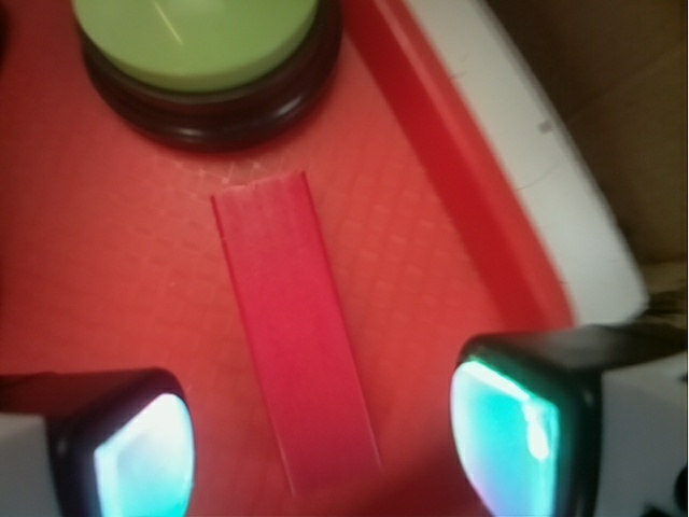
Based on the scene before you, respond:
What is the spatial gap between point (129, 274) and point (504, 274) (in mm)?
126

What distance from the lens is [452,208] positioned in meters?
0.13

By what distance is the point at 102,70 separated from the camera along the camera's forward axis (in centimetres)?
10.3

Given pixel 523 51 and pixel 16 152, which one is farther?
pixel 523 51

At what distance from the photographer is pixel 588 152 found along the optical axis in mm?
134

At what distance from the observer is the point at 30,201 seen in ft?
0.37

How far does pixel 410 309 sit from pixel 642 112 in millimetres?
107

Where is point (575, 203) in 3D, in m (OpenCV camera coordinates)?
(0.098, -0.024, 0.135)

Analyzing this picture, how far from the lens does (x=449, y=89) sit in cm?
11.7

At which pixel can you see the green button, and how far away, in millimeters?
(200, 43), 93 millimeters

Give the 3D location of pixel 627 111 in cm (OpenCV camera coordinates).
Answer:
(10.7, -5.5, 11.6)

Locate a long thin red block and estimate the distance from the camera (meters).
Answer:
[296,323], 0.103 meters

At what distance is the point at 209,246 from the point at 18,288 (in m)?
0.07

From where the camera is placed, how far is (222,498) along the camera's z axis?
4.41 inches

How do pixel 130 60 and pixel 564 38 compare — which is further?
pixel 564 38

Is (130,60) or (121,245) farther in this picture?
(121,245)

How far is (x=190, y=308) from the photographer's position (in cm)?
11.6

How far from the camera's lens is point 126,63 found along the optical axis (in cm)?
9.2

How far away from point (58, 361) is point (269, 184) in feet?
0.30
